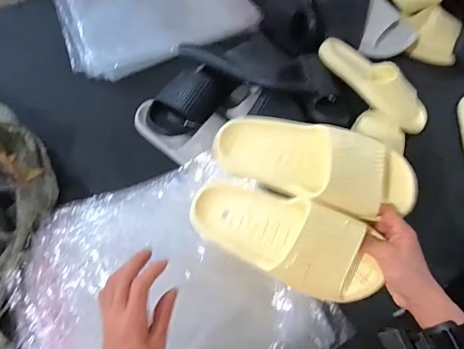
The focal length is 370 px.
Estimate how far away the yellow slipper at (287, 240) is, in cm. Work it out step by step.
Edge pixels: (192, 200), (384, 279)
True size across the line of sight ~ 25.3 cm
Size in pixels = sqrt((384 - 192)**2 + (279 - 200)**2) = 208 px
Distance = focal length * true size / size in pixels = 370 * 25.3 / 208 = 45.0 cm
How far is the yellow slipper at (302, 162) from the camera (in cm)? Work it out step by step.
Edge pixels: (220, 128), (417, 195)
True size across the line of sight ~ 26.0 cm
Size in pixels = sqrt((417 - 220)**2 + (195 - 128)**2) = 208 px
Distance = focal length * true size / size in pixels = 370 * 26.0 / 208 = 46.2 cm
